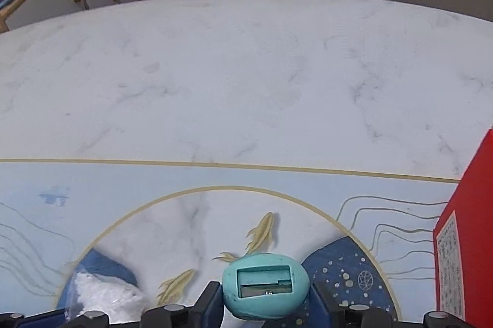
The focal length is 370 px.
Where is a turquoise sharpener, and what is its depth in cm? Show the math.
Location: (265, 286)
Opposite edges: (265, 253), (265, 319)
Apparent size = 319 − 253 = 66 px
Physical size ≈ 2.6 cm
Depth = focal length × physical size / apparent size = 370 × 2.6 / 66 = 14.6 cm
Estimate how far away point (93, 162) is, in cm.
30.2
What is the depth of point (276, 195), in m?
0.266
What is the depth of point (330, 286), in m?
0.227
